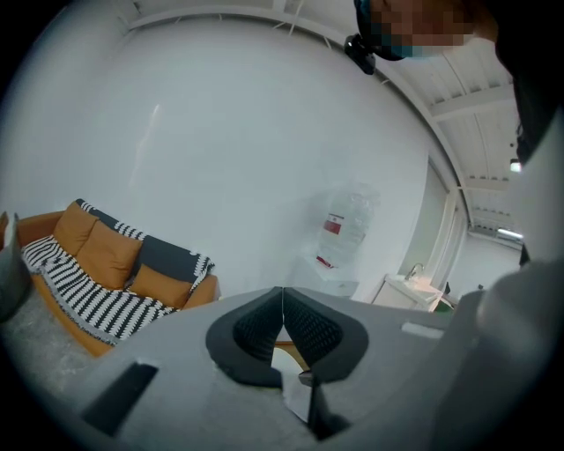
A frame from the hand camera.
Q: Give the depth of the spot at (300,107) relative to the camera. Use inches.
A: about 28.7 inches
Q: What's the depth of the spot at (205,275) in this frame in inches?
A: about 29.3 inches
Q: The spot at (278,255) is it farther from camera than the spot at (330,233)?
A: yep
